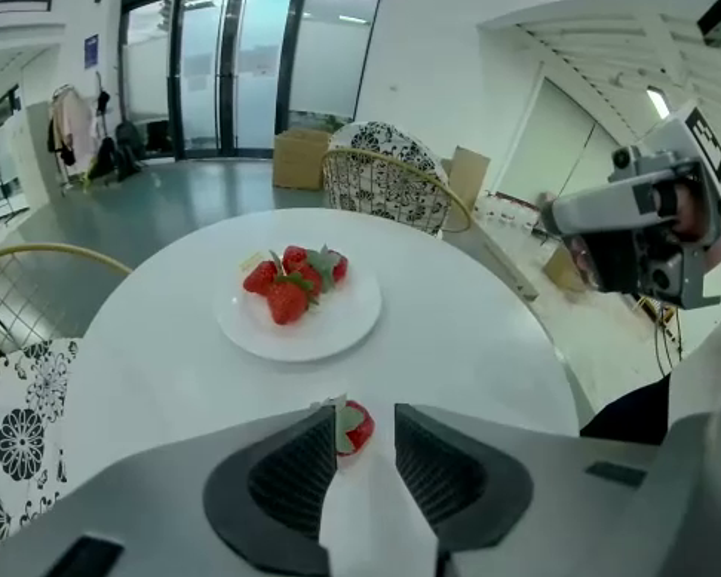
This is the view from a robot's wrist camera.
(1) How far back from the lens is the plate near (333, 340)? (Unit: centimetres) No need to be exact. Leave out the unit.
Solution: 17
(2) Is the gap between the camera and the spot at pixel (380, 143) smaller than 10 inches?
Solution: no
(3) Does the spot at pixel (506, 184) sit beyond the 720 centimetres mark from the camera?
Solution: no
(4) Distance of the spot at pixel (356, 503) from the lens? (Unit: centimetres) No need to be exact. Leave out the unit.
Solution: 10
